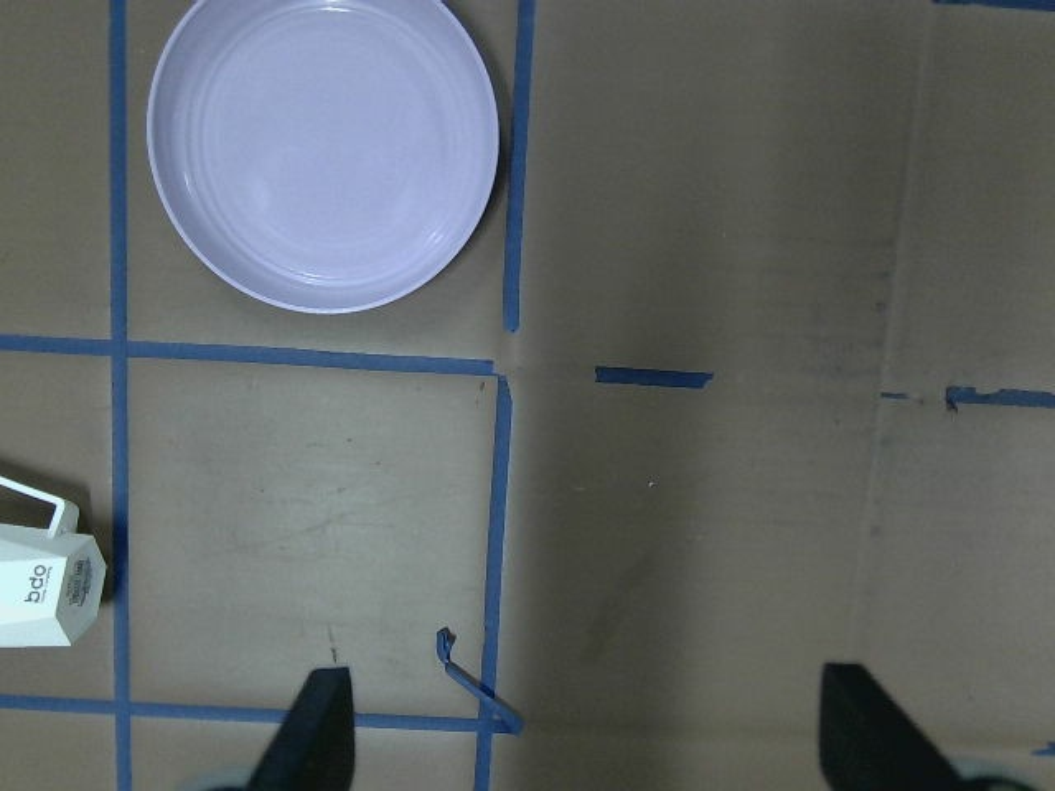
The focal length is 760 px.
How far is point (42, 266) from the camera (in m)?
0.464
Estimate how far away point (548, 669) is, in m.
0.505
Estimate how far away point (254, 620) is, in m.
0.497
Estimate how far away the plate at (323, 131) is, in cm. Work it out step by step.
True size: about 19.8 cm
Edge pixels: (149, 156), (497, 156)
Apparent size = 497 - 149 = 348 px
Depth = focal length * true size / apparent size = 760 * 19.8 / 348 = 43.2 cm
